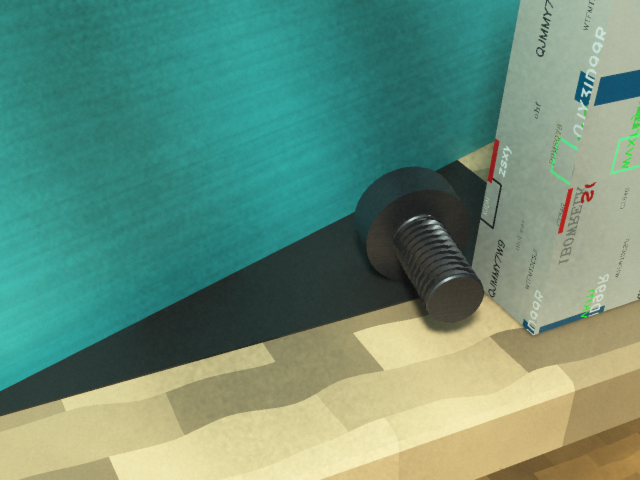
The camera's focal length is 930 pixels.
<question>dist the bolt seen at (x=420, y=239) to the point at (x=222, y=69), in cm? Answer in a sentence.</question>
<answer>The Euclidean distance from the bolt seen at (x=420, y=239) to the point at (x=222, y=69) measures 8.5 centimeters.</answer>
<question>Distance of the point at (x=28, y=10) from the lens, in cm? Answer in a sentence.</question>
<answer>Relative to the camera, the point at (x=28, y=10) sits at a depth of 22.9 centimeters.</answer>
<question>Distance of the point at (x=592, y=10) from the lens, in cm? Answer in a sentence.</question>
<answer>From the lens, the point at (x=592, y=10) is about 25.6 centimeters away.</answer>
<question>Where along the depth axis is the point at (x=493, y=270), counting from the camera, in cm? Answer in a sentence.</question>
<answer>The camera is separated from the point at (x=493, y=270) by 32.4 centimeters.</answer>
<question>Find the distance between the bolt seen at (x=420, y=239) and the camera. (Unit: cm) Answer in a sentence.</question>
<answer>Seen from the camera, the bolt seen at (x=420, y=239) lies at a depth of 30.8 centimeters.</answer>
